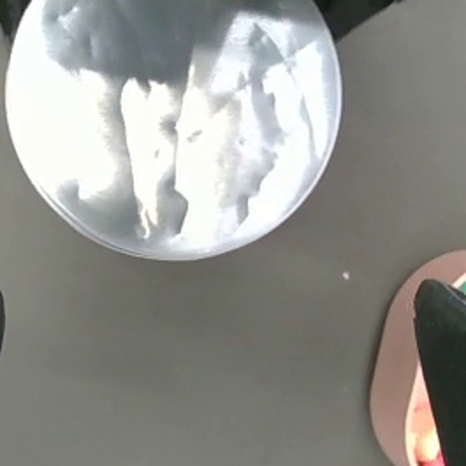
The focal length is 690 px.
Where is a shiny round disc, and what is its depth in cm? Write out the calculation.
Pixel: (173, 109)
Endpoints: (7, 106), (339, 120)
Span in the image = √((339 - 7)² + (120 - 106)²) = 332 px
Real span ≈ 8.4 cm
Distance = focal length × real span / span in the image = 690 × 8.4 / 332 = 17.5 cm
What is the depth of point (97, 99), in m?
0.169
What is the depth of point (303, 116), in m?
0.178
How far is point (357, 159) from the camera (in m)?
0.287
